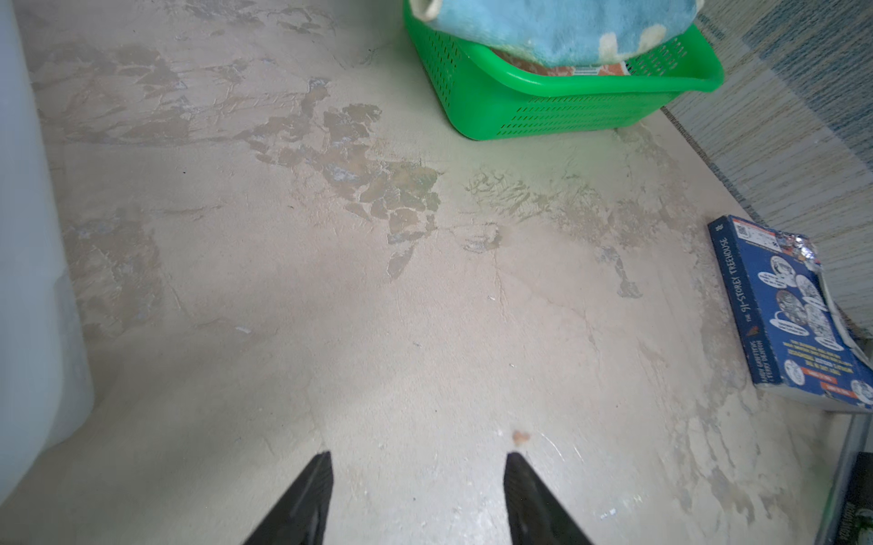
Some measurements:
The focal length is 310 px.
I need to point straight at the cloth seen at [553, 32]. How much left/right, how much up/down in cm? Return JSON. Use signs: + is right and up.
Answer: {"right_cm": 11.1, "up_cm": 13.2}
tool tip to the green basket seen at [498, 101], distance please
(in cm) Return JSON.
Answer: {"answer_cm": 26.3}
If I'm looking through this camera, how far away is the cloth seen at [553, 32] in cm? Return JSON.
Answer: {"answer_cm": 24.4}
